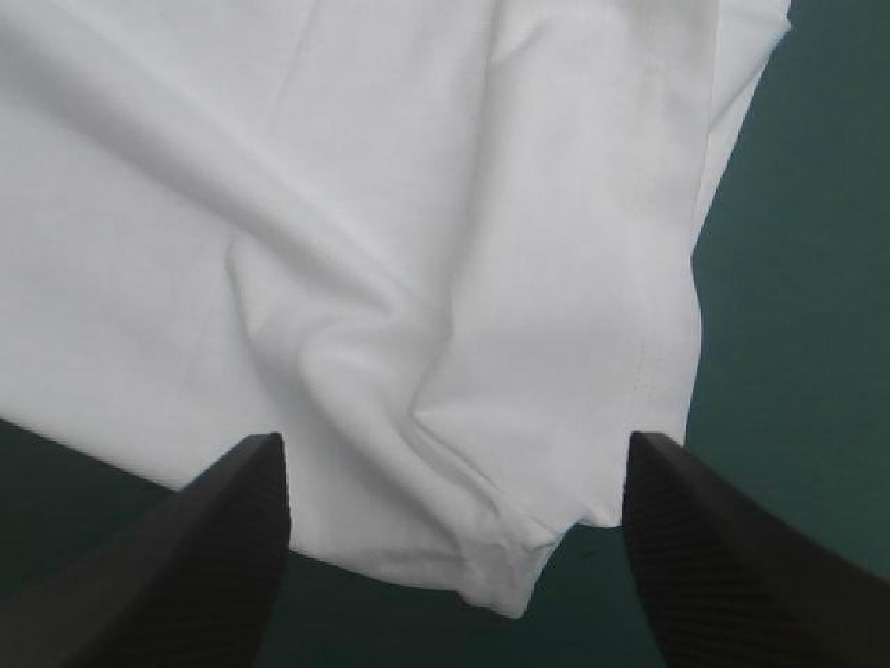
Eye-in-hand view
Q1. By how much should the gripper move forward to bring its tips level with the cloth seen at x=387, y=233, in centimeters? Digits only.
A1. 14.7

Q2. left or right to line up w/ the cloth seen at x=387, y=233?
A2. left

